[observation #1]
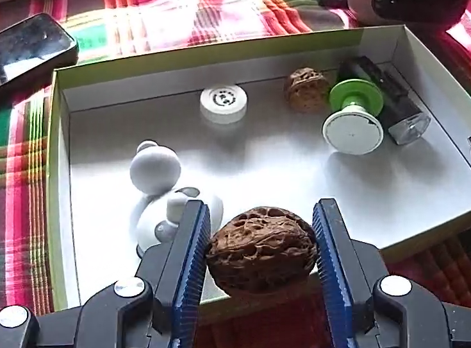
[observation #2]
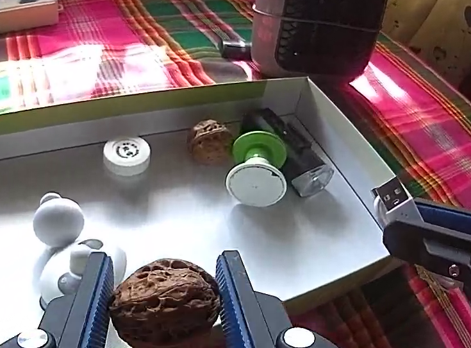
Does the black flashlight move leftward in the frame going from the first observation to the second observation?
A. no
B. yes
B. yes
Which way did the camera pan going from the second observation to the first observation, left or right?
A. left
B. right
A. left
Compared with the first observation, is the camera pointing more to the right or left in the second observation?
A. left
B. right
B. right
